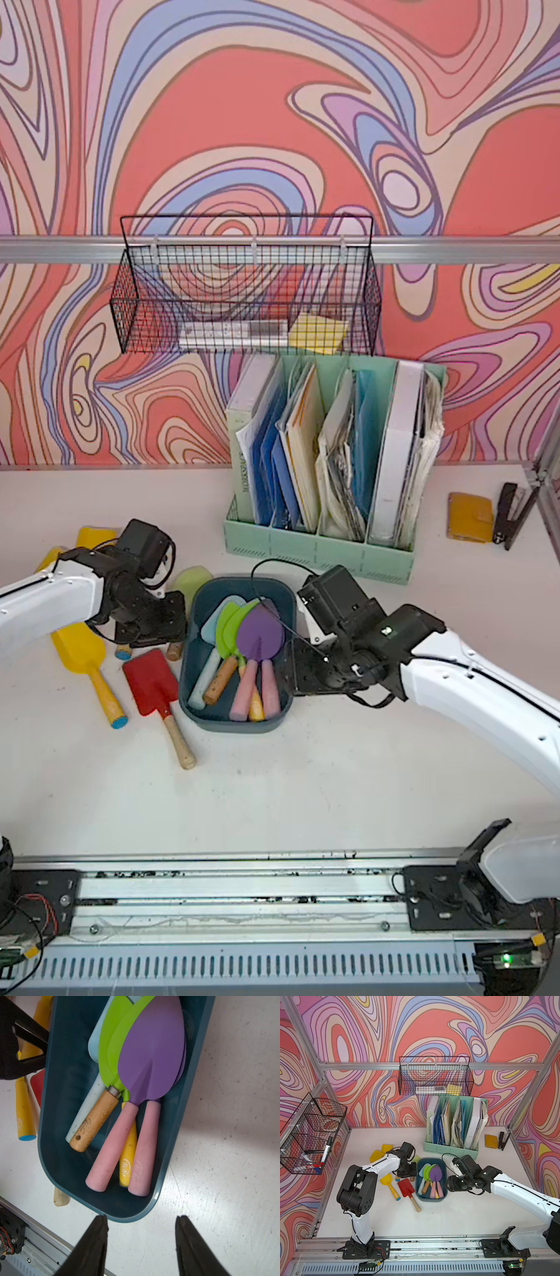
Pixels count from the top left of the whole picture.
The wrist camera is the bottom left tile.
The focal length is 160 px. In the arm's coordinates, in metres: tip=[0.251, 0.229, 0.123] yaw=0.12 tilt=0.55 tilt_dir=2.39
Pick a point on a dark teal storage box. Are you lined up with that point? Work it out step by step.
Dark teal storage box: at (63, 1093)
Going straight down, the gripper lands at: (178, 1173)
Error right in the image ≈ -0.143 m
Error up in the image ≈ 0.097 m
Image right, in the arm's axes = (cos(yaw), sin(yaw)) = (cos(0.12), sin(0.12)) = (0.993, 0.120)
Image up, in the arm's axes = (-sin(yaw), cos(yaw)) = (-0.120, 0.993)
Move = error right × image right + error up × image up = -0.143 × (0.993, 0.120) + 0.097 × (-0.120, 0.993) = (-0.154, 0.079) m
New position = tip + move = (0.251, 0.229) + (-0.154, 0.079) = (0.097, 0.308) m
Distance to move = √((-0.154)² + 0.079²) = 0.173 m
Lined up (within 0.02 m)? 0.173 ≥ 0.02, so no
